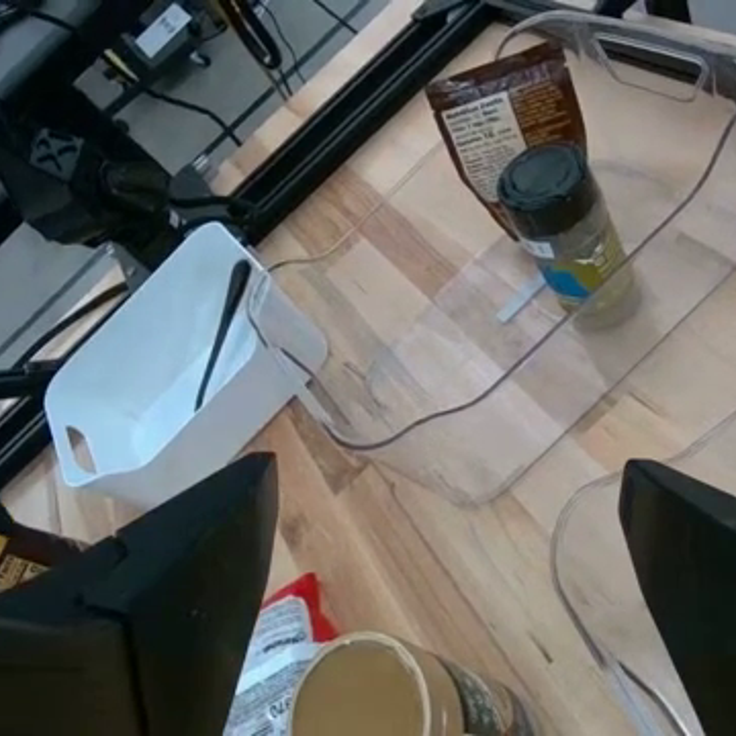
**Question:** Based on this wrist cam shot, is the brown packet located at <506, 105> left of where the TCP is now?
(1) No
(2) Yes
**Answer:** (1)

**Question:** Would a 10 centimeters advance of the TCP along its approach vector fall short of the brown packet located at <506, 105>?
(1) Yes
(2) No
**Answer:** (1)

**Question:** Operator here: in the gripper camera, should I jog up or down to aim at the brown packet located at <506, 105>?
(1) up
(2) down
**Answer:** (1)

